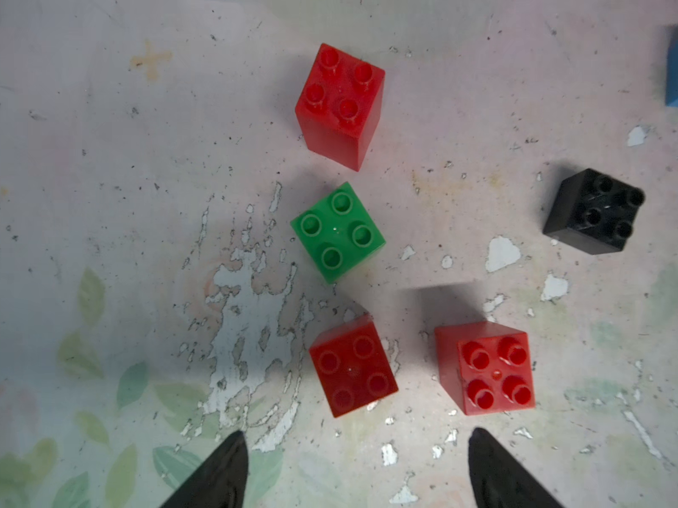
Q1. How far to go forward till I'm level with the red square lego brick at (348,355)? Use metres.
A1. To be level with the red square lego brick at (348,355), the gripper must still advance 0.035 metres.

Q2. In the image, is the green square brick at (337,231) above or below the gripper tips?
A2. In the image, the green square brick at (337,231) is above the gripper tips.

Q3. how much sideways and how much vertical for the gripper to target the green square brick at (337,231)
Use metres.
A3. The gripper is lined up with the green square brick at (337,231) once it moves 0.009 metres to the left and 0.045 metres up.

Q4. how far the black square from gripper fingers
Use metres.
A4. From the end effector fingertips to the black square it is 0.154 metres.

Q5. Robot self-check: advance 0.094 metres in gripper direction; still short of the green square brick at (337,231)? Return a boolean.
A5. false

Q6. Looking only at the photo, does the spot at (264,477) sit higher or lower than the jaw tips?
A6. The spot at (264,477) is lower in the photo.

